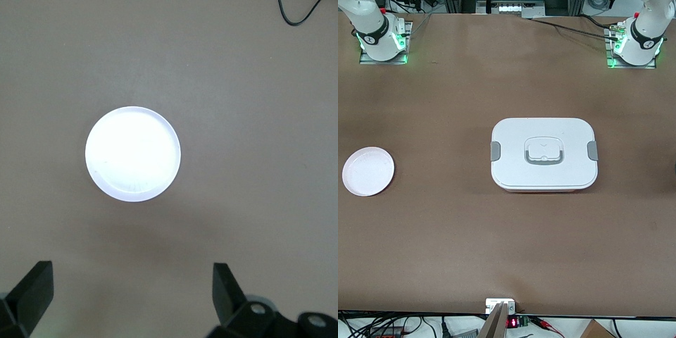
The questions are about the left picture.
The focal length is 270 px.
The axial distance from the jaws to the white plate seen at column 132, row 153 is 0.39m.
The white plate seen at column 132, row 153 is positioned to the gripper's left.
